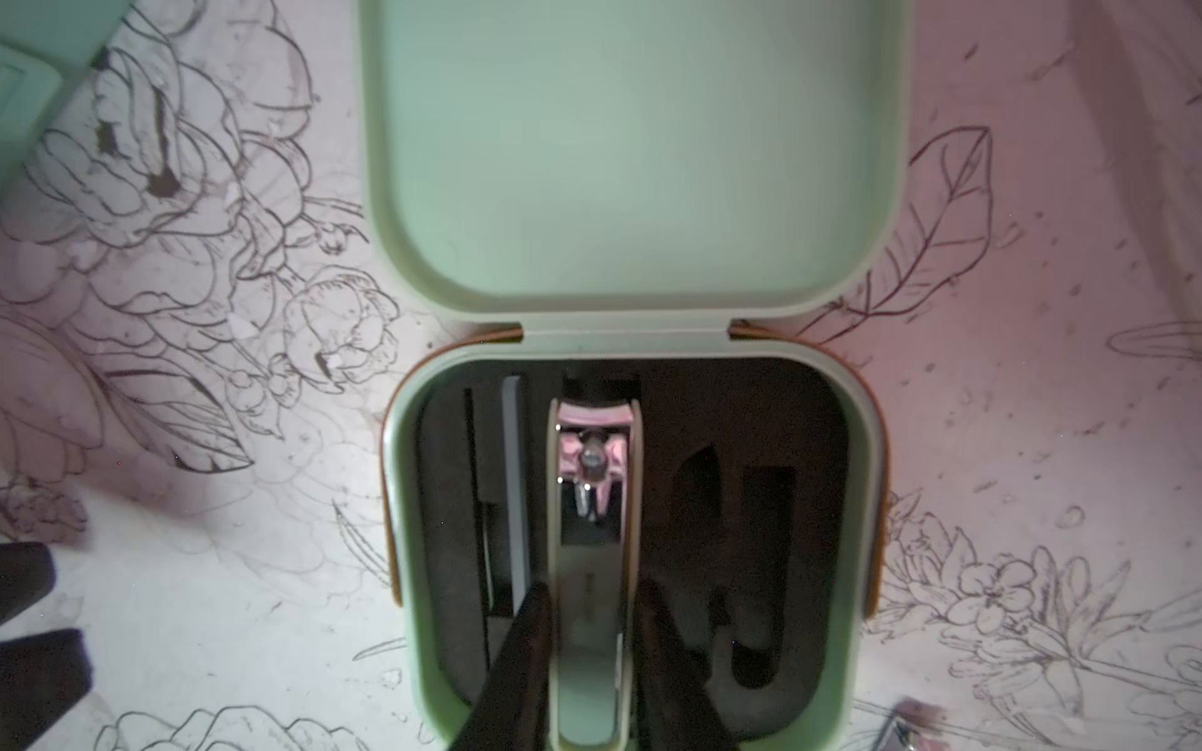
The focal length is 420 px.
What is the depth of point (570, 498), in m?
0.087
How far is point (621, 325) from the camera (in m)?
0.087
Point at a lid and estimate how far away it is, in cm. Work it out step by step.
Location: (623, 154)
Endpoints: (365, 160), (902, 160)
Apparent span = 902 - 365 = 537 px
True span ~ 11.3 cm
Depth = focal length * true span / apparent span = 420 * 11.3 / 537 = 8.8 cm
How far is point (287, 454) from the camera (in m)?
0.117
